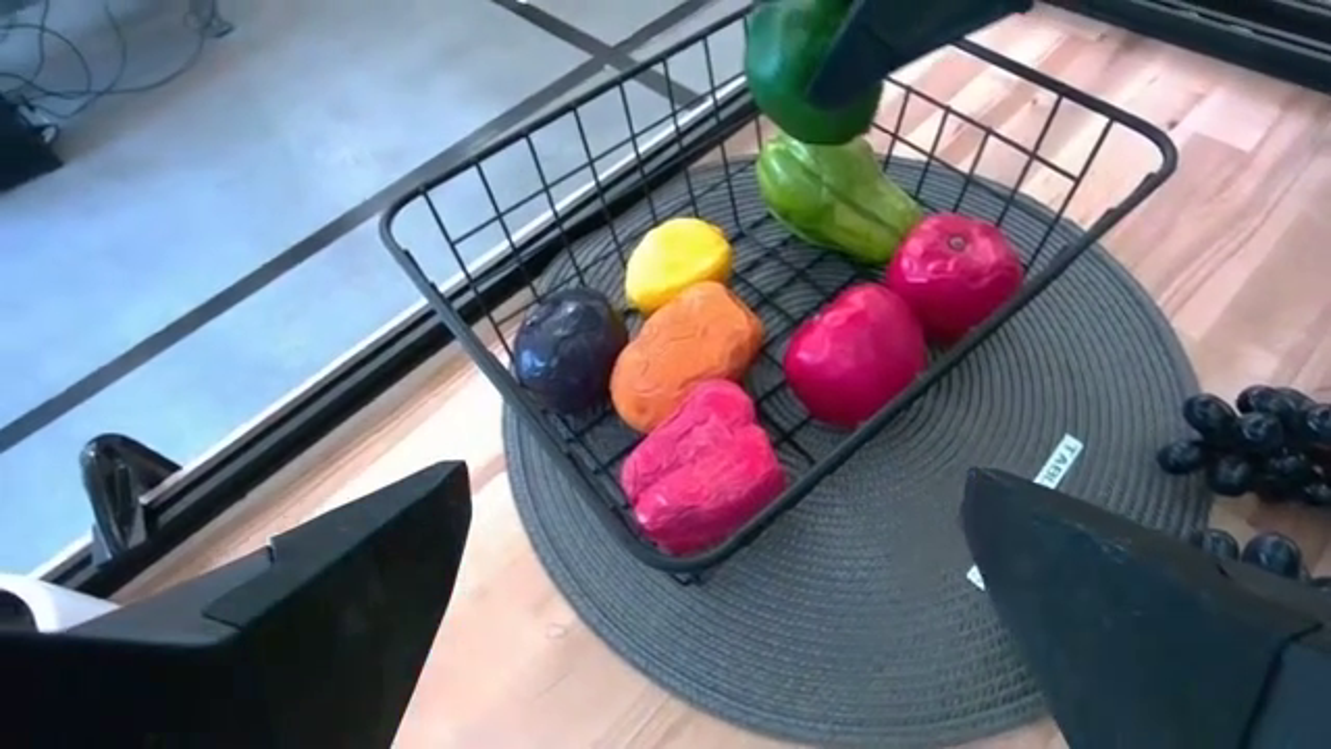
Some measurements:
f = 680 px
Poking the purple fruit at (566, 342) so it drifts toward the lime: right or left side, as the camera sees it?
left
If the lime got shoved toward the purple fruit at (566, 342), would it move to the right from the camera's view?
no
